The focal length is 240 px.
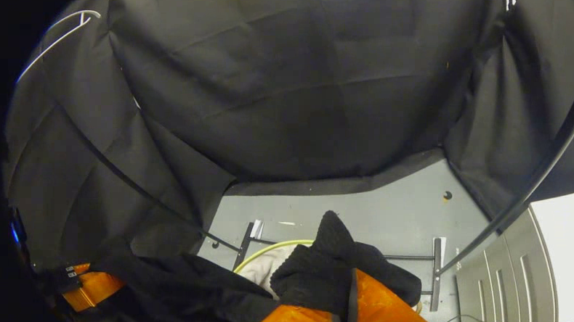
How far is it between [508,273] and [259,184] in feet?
3.811

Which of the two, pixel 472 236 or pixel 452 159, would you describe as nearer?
pixel 472 236

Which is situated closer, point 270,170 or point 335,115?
point 335,115

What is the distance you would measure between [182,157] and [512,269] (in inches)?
50.03

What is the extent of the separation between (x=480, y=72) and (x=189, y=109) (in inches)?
48.28

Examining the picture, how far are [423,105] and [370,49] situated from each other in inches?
13.49

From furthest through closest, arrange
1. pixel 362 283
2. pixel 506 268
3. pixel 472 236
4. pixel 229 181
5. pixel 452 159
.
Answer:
pixel 229 181
pixel 452 159
pixel 472 236
pixel 506 268
pixel 362 283

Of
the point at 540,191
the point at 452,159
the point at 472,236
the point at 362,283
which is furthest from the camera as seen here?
the point at 452,159

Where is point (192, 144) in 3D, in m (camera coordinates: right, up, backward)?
(-0.465, 0.092, -1.057)

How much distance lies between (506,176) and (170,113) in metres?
1.468

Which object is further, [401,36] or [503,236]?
[401,36]

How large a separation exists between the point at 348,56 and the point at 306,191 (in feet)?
2.341

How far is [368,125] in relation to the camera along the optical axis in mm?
854

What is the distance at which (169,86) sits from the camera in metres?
0.858

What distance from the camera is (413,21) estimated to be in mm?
541

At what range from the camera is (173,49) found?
0.745 metres

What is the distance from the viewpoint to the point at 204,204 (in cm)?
115.1

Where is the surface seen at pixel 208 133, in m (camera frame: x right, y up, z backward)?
(-0.360, 0.138, -0.998)

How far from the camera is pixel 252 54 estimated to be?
74.3cm

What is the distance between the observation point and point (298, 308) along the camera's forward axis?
8.6 centimetres

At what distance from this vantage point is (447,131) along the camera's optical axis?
89.9 centimetres

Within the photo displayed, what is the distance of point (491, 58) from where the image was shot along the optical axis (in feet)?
1.808

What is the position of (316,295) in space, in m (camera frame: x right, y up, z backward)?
(0.010, -0.075, -0.097)
